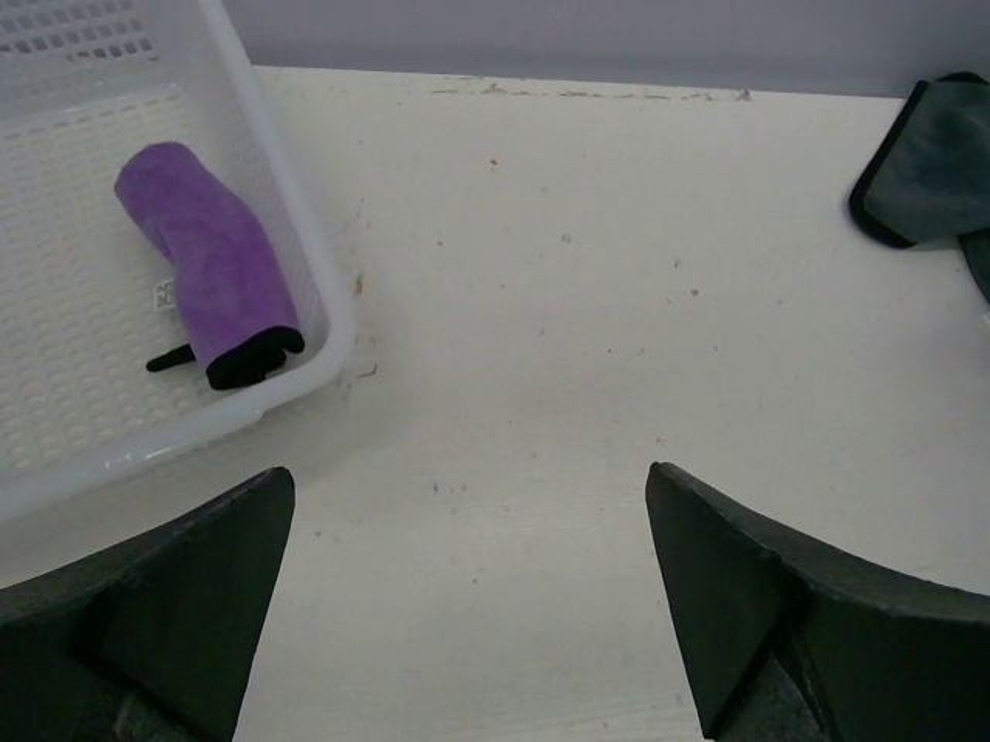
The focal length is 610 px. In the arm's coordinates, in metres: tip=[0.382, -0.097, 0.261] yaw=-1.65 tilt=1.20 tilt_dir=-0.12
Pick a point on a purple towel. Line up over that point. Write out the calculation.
Purple towel: pixel (235, 308)
Where the gripper would land: (442, 552)
Error right in the picture ≈ -0.127 m
Error up in the picture ≈ 0.130 m
Picture right, in the arm's axes = (cos(yaw), sin(yaw)) = (cos(-1.65), sin(-1.65)) = (-0.079, -0.997)
Picture up, in the arm's axes = (-sin(yaw), cos(yaw)) = (0.997, -0.079)
Move = error right × picture right + error up × picture up = -0.127 × (-0.079, -0.997) + 0.130 × (0.997, -0.079) = (0.140, 0.116) m
Target = tip + move = (0.382, -0.097) + (0.140, 0.116) = (0.522, 0.019) m
Length of the move = √(0.140² + 0.116²) = 0.182 m
Lined up to begin with (within 0.02 m)? 0.182 ≥ 0.02, so no
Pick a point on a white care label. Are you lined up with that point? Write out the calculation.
White care label: pixel (163, 289)
Where the gripper would land: (442, 552)
Error right in the picture ≈ -0.193 m
Error up in the picture ≈ 0.165 m
Picture right, in the arm's axes = (cos(yaw), sin(yaw)) = (cos(-1.65), sin(-1.65)) = (-0.079, -0.997)
Picture up, in the arm's axes = (-sin(yaw), cos(yaw)) = (0.997, -0.079)
Move = error right × picture right + error up × picture up = -0.193 × (-0.079, -0.997) + 0.165 × (0.997, -0.079) = (0.180, 0.179) m
Target = tip + move = (0.382, -0.097) + (0.180, 0.179) = (0.562, 0.082) m
Length of the move = √(0.180² + 0.179²) = 0.254 m
Lined up (within 0.02 m)? 0.254 ≥ 0.02, so no
